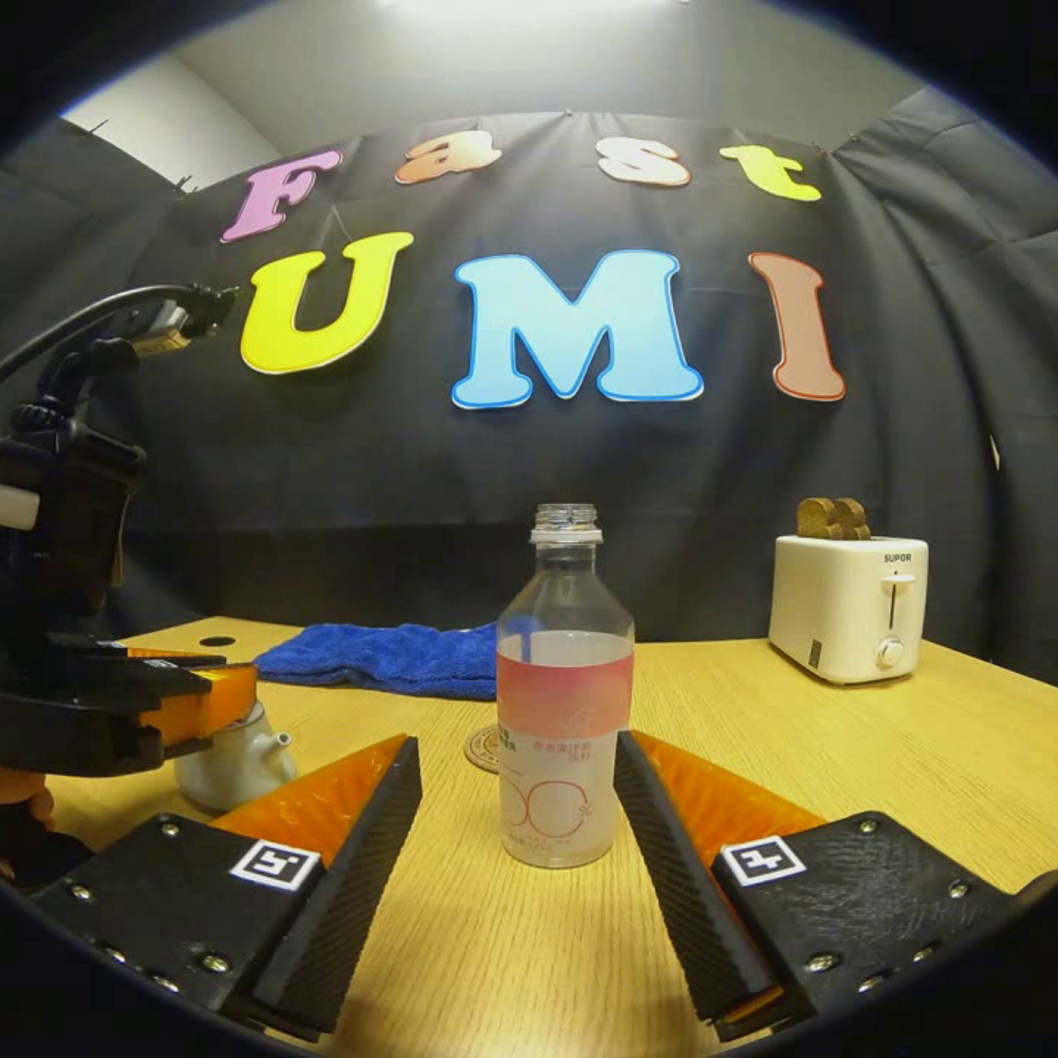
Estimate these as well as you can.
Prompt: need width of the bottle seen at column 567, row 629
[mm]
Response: approx. 52 mm

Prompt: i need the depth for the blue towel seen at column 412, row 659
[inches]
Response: approx. 18.9 in

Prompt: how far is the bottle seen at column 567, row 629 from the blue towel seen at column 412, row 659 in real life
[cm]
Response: approx. 35.7 cm

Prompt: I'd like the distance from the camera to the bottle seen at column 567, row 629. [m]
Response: approx. 0.166 m

